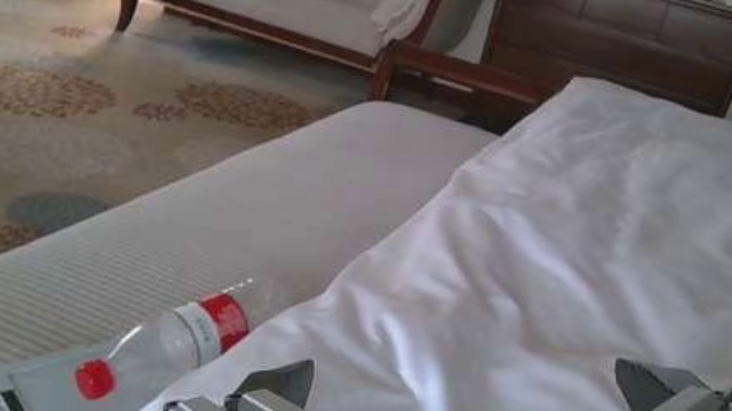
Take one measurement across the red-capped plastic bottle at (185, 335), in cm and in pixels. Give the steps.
Actual size ≈ 20.2 cm
Endpoints: (87, 398), (269, 283)
Apparent size = √((269 - 87)² + (398 - 283)²) = 215 px
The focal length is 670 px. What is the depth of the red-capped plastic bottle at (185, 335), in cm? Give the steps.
Depth = focal length × actual size / apparent size = 670 × 20.2 / 215 = 62.9 cm
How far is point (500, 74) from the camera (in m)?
1.72
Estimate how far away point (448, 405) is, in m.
0.40
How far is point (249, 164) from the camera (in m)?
1.14
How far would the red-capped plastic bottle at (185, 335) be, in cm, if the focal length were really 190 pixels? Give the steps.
Depth = focal length × actual size / apparent size = 190 × 20.2 / 215 = 17.9 cm
